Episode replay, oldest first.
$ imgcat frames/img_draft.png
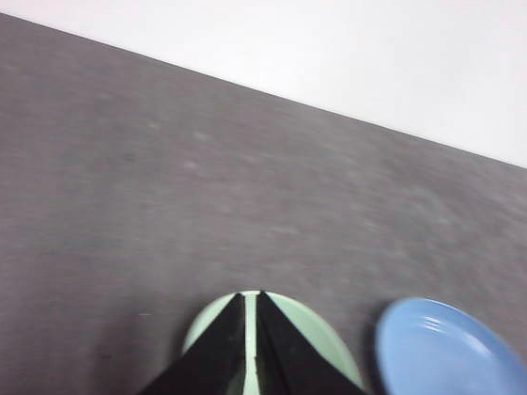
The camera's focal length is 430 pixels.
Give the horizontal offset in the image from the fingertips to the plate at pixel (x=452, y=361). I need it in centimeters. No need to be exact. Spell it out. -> twenty-one centimetres right
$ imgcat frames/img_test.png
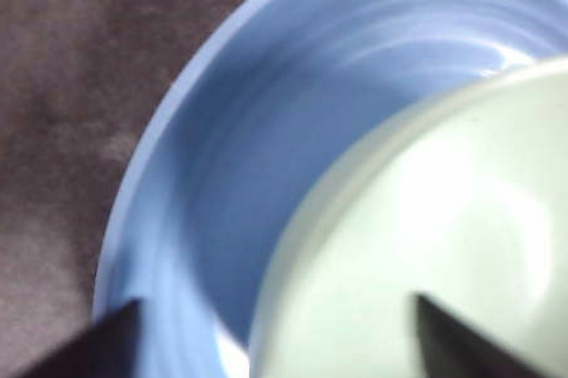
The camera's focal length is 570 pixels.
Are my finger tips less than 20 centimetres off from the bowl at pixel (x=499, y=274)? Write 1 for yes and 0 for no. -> 1
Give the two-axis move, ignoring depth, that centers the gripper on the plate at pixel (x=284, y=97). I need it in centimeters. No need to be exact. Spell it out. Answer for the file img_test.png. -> zero centimetres left / four centimetres up
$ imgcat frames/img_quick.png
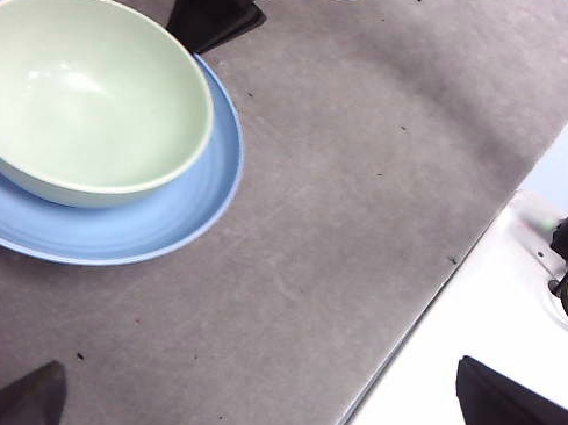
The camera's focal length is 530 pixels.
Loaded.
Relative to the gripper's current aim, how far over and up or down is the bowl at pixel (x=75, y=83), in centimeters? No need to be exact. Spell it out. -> fourteen centimetres left / five centimetres up
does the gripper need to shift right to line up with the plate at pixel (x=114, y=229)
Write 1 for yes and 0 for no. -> 0
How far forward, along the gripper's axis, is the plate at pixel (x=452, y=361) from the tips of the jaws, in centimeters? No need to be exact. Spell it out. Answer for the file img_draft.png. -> twenty-six centimetres
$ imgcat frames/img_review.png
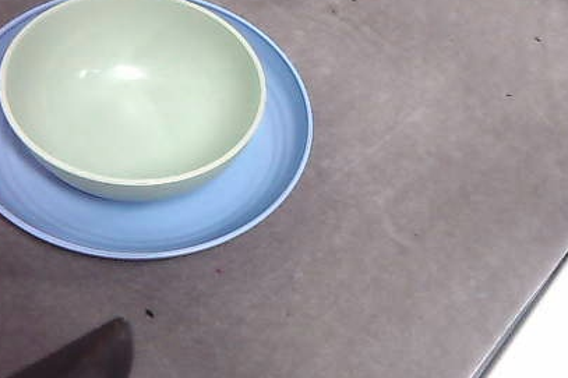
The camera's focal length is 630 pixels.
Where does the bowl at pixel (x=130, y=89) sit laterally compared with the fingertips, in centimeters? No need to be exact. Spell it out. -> fifteen centimetres left
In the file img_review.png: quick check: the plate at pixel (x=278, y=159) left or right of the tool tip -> left
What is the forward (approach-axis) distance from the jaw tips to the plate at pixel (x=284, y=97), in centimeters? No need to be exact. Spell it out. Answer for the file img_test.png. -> four centimetres
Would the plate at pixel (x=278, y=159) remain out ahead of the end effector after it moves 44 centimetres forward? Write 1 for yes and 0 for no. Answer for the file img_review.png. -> 0
